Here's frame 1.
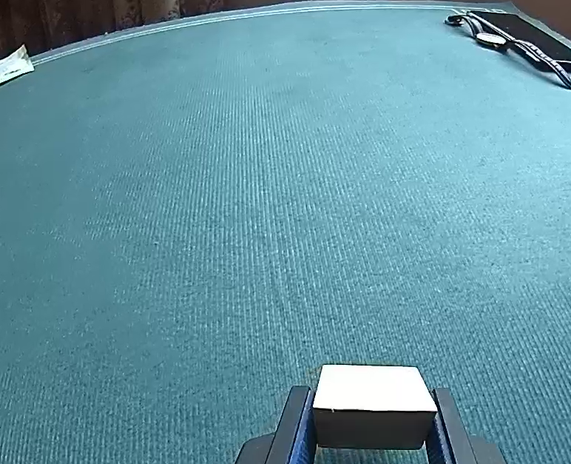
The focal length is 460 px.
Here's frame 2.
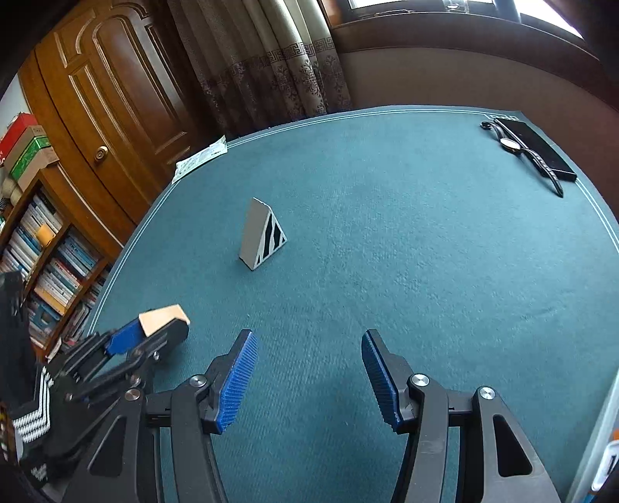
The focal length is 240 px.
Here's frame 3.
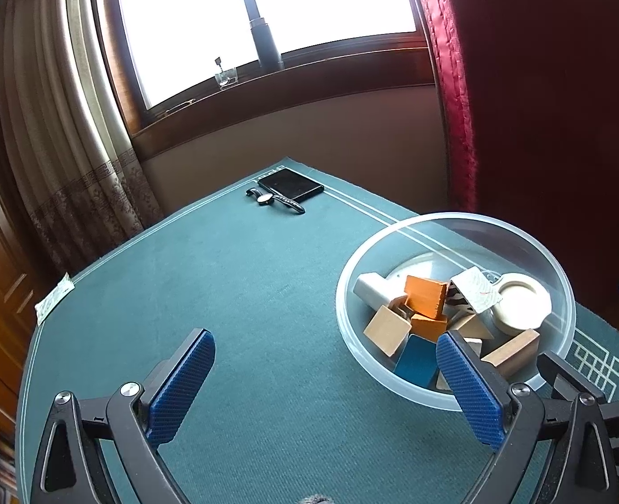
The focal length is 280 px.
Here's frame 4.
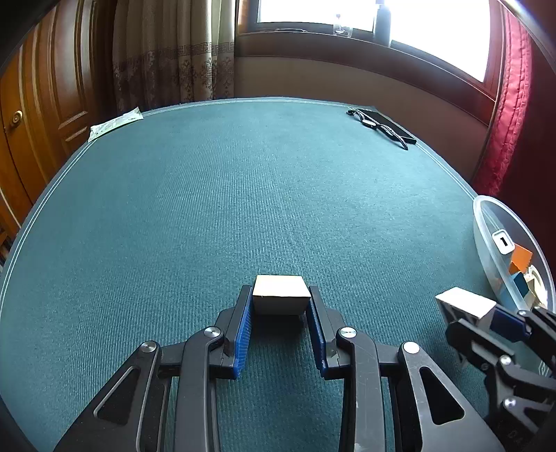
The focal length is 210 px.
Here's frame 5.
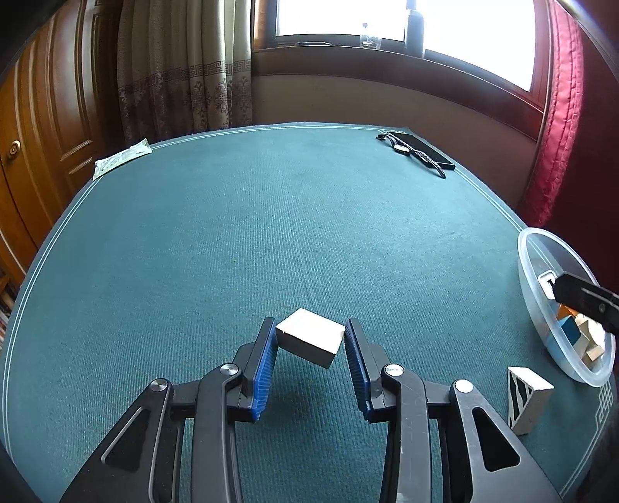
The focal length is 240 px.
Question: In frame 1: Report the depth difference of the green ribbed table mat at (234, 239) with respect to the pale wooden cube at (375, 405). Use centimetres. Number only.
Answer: 10.8

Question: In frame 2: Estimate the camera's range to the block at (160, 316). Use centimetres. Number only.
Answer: 16.0

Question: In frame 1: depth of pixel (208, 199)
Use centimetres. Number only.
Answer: 23.1

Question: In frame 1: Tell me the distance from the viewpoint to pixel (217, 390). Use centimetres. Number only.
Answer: 15.1

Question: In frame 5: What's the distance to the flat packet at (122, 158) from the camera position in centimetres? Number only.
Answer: 35.1

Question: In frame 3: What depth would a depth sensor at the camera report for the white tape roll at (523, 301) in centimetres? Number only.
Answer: 18.7

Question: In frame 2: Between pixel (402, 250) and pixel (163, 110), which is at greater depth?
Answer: pixel (163, 110)

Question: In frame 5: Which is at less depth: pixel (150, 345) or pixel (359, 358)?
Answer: pixel (359, 358)

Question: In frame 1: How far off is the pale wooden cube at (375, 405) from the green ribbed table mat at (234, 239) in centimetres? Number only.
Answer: 12.3

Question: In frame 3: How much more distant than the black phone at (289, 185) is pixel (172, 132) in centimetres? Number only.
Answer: 24.8

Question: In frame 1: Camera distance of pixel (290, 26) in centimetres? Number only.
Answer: 44.4

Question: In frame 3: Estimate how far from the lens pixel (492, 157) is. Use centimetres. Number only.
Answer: 44.4

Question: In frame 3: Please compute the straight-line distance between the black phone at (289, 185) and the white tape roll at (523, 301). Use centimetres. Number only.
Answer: 43.8

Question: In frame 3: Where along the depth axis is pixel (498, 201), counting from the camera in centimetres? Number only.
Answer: 48.9

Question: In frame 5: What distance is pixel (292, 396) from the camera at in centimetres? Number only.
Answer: 12.0

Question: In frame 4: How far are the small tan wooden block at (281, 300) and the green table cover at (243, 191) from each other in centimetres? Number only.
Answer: 12.2

